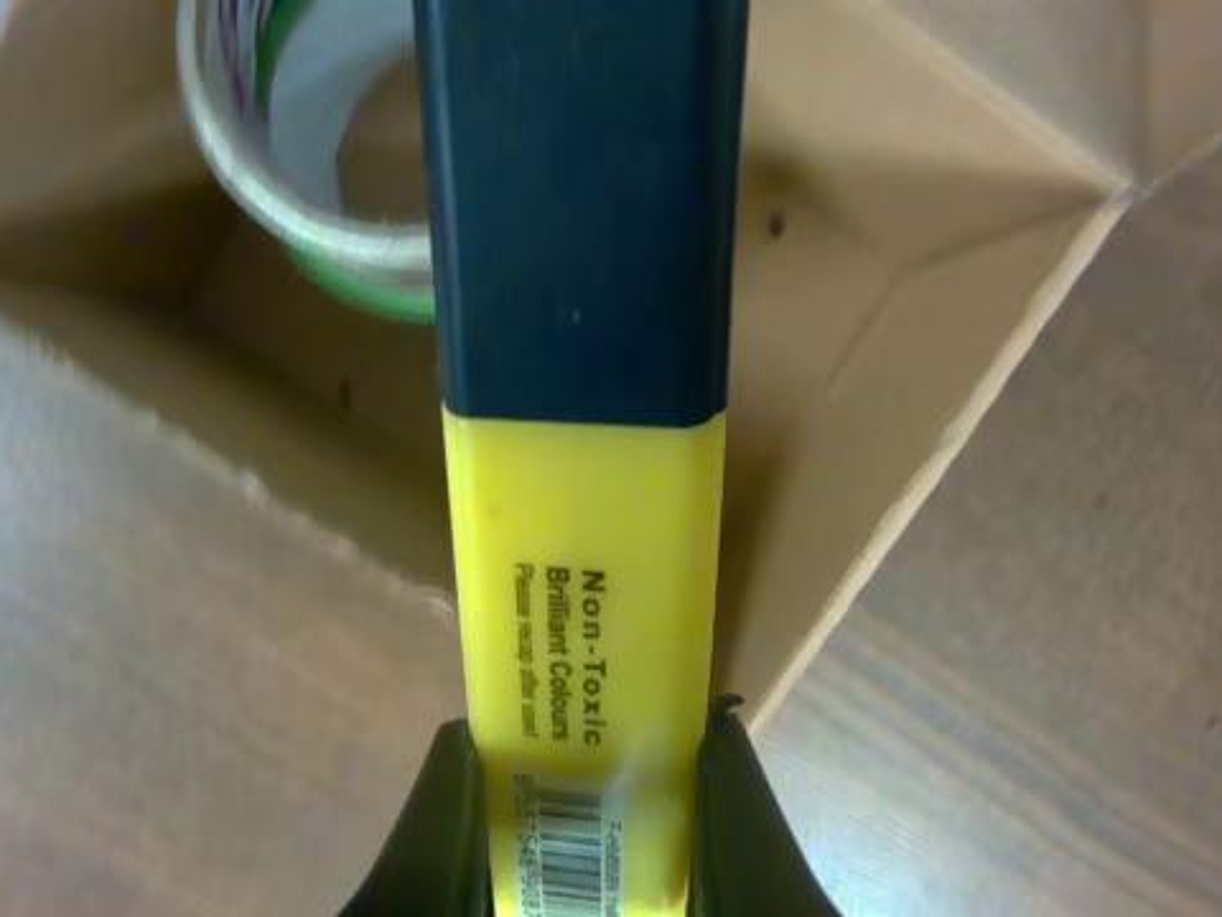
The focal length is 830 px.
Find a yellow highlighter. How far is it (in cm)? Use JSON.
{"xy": [584, 90], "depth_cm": 5.8}
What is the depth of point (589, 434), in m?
0.067
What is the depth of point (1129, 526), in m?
0.258
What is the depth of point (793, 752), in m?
0.268
